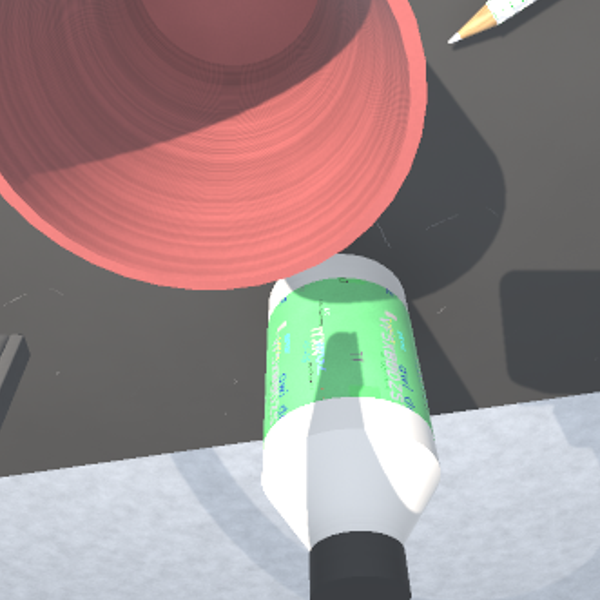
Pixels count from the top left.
Give the depth of the cup @ (183, 64) relative to the camera. In mm, please. Around 194 mm
Give the depth of the bottle @ (347, 432) relative to the camera. In mm, please. Around 201 mm
Give the depth of point (274, 55) relative to the camera. In mm, please. Around 199 mm
Give the depth of point (590, 493) relative to the camera. In mm, please. Around 2157 mm
Give the depth of point (455, 571) relative to the camera. In mm, please. Around 2541 mm
